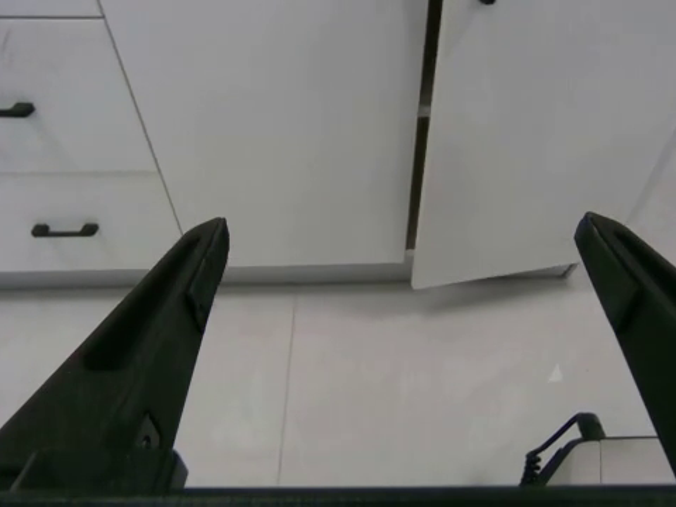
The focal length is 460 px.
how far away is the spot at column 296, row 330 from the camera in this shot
about 0.895m
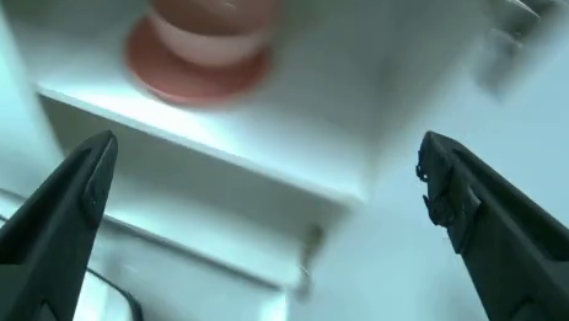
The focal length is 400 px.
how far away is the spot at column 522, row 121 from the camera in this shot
about 0.201m
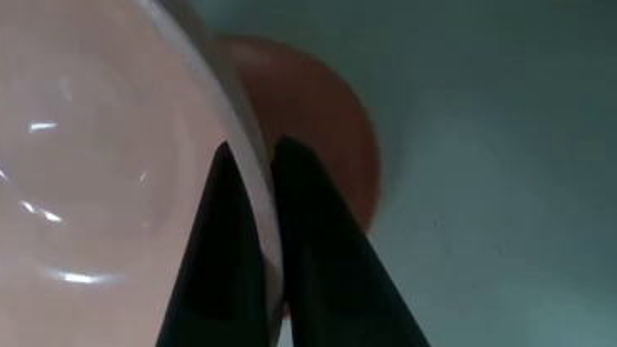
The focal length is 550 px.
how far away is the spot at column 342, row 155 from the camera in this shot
about 0.237m
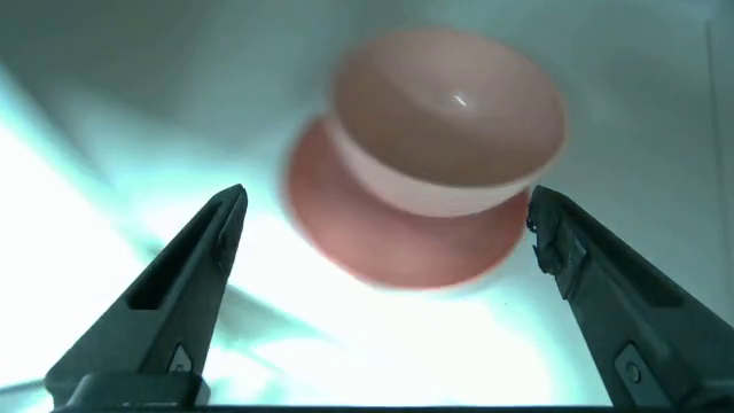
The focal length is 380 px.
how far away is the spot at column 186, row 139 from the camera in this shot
about 0.289m
